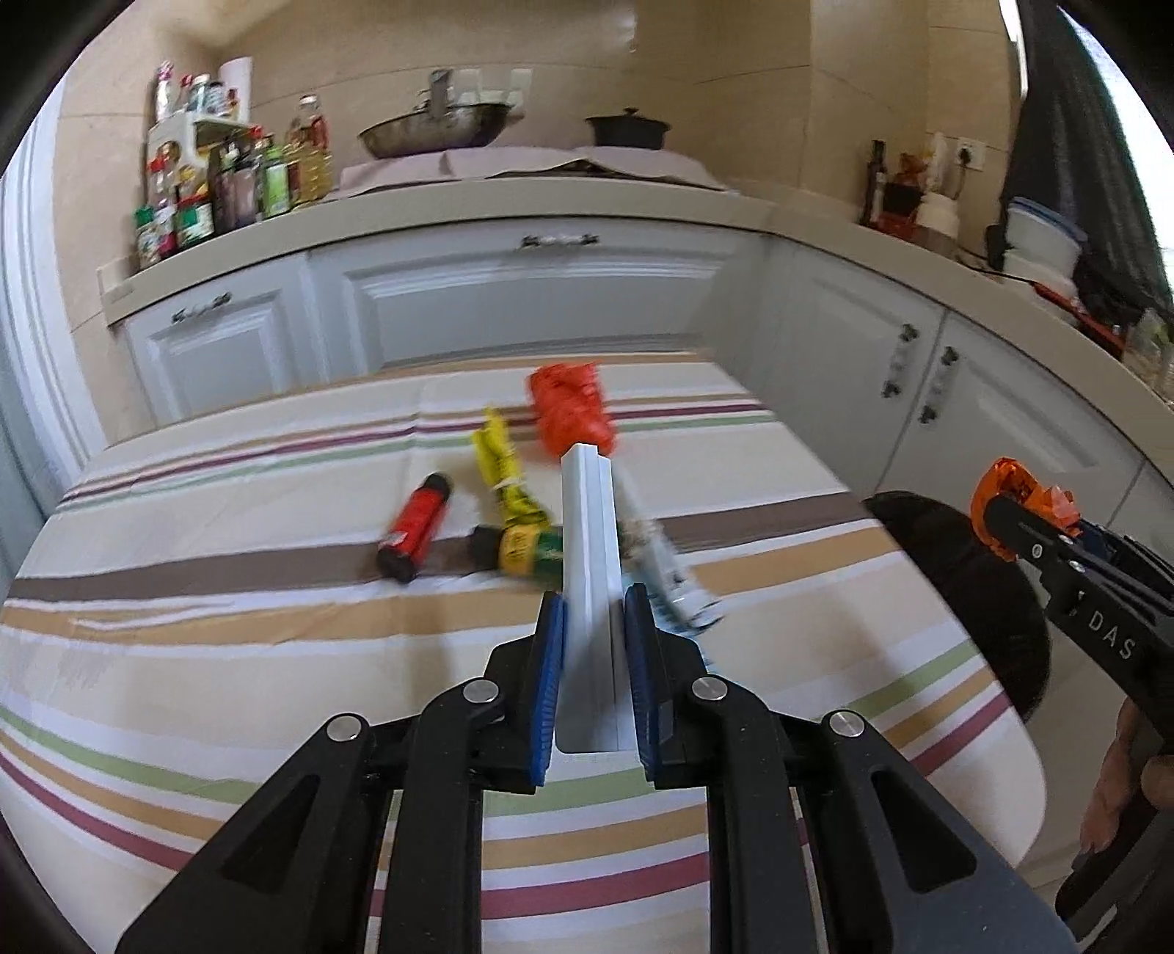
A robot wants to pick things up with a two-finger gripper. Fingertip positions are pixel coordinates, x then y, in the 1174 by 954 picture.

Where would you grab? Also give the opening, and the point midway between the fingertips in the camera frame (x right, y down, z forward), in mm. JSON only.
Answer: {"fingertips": [[365, 545], [481, 510]], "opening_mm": 69, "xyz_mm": [-93, 19, 233]}

